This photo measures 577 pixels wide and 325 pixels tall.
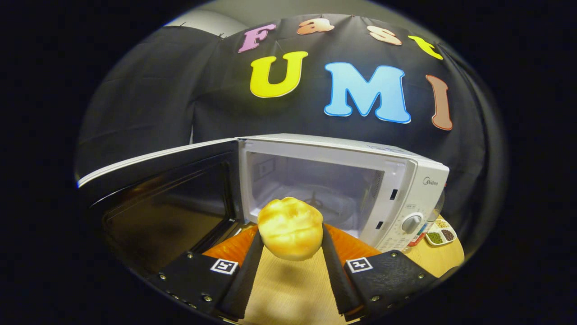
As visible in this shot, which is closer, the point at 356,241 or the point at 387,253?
the point at 387,253

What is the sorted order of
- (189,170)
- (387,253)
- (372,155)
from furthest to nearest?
(372,155), (189,170), (387,253)

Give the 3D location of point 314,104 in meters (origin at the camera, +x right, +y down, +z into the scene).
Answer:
(0.086, -0.286, 0.528)

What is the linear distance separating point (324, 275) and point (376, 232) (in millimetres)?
135

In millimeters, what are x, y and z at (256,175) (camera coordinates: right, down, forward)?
(-81, 19, 326)

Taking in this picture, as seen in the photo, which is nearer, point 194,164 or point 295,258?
point 295,258

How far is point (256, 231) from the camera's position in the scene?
0.409 ft

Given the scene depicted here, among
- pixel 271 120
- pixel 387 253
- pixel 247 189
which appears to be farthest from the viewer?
pixel 271 120

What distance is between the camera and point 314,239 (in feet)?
0.351

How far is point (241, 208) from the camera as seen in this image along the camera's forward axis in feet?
0.987

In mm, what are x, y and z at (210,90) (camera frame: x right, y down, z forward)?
(-505, -550, 677)

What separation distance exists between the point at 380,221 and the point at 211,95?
998 millimetres

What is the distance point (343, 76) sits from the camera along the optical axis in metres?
0.451

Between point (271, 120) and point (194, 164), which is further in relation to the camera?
point (271, 120)

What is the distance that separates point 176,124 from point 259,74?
599 millimetres

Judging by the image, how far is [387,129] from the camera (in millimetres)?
441

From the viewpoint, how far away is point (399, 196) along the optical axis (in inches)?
7.20

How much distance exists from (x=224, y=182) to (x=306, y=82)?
0.544 metres

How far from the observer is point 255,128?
642 mm

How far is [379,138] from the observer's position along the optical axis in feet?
1.522

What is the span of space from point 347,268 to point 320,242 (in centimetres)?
5.3

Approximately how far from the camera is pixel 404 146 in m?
0.434

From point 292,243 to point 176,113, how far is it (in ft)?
3.271
